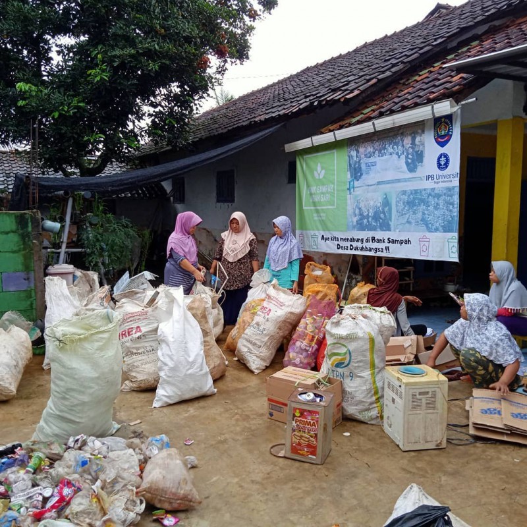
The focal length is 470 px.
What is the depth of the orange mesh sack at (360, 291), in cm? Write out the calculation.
Opposite edges: (363, 281), (352, 304)
Real size ≈ 26.4 cm
Size in pixels = √((363 − 352)² + (304 − 281)²) = 25 px
Depth = focal length × real size ÷ size in pixels = 470 × 26.4 ÷ 25 = 496.3 cm
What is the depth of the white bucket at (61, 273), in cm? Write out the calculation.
Opposite edges: (45, 272), (74, 272)
Real size ≈ 35.9 cm
Size in pixels = 74 − 45 = 29 px
Depth = focal length × real size ÷ size in pixels = 470 × 35.9 ÷ 29 = 581.8 cm
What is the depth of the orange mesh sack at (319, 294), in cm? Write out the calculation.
Opposite edges: (303, 291), (338, 294)
Real size ≈ 35.5 cm
Size in pixels = √((338 − 303)² + (294 − 291)²) = 35 px
Depth = focal length × real size ÷ size in pixels = 470 × 35.5 ÷ 35 = 476.7 cm
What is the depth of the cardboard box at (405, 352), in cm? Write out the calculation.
Opposite edges: (385, 350), (425, 350)
Real size ≈ 34.5 cm
Size in pixels = 425 − 385 = 40 px
Depth = focal length × real size ÷ size in pixels = 470 × 34.5 ÷ 40 = 405.4 cm
